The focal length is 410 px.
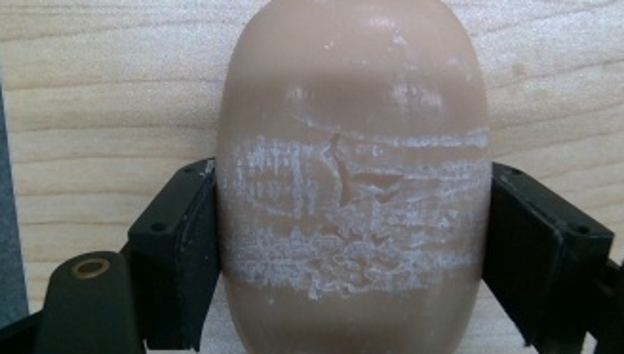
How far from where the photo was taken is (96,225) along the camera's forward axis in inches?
4.18

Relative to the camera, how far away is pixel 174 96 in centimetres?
10.2

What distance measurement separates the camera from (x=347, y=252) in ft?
0.227

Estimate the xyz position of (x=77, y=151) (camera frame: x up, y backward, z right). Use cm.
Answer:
(0.7, -10.4, -6.0)

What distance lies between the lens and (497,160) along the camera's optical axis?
0.341 feet

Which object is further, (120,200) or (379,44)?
(120,200)

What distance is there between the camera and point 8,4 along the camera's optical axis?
10.0cm

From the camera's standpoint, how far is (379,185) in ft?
0.222

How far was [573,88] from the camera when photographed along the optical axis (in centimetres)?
10.2

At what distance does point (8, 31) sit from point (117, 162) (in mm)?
42

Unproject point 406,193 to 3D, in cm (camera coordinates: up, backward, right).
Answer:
(-0.3, -6.8, 1.5)

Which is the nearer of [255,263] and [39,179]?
[255,263]

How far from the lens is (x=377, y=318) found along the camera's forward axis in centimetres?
7.1

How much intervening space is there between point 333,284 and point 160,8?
0.254 ft

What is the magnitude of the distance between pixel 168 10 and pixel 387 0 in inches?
2.22

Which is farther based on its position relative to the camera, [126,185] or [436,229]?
[126,185]

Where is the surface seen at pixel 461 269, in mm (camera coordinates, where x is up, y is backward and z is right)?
(-16, -74, 27)

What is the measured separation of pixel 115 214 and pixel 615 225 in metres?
0.129

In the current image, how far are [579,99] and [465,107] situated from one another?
0.169ft

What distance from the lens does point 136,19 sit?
0.100 m
